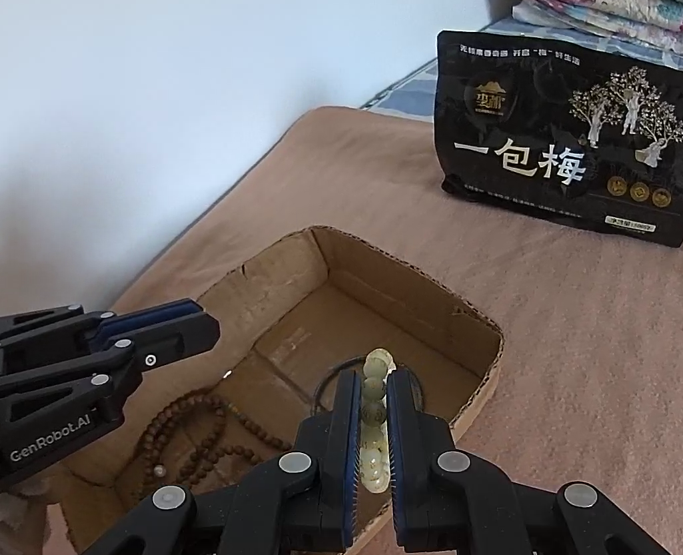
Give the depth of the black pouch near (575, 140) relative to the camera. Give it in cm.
around 27.0 cm

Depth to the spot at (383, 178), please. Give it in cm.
around 41.7 cm

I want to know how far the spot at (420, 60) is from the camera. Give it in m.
around 0.683 m

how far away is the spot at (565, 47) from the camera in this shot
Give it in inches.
around 9.2 in

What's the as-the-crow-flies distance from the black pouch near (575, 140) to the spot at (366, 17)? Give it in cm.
around 42.9 cm

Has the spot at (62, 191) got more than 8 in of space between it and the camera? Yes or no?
yes

